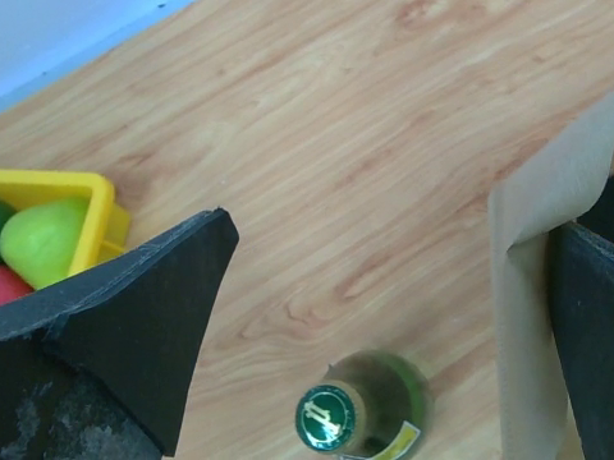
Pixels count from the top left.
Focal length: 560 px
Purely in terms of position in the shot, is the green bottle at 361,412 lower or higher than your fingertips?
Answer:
lower
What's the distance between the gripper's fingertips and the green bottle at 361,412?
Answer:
11.7 cm
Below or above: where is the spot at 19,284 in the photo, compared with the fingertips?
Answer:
below
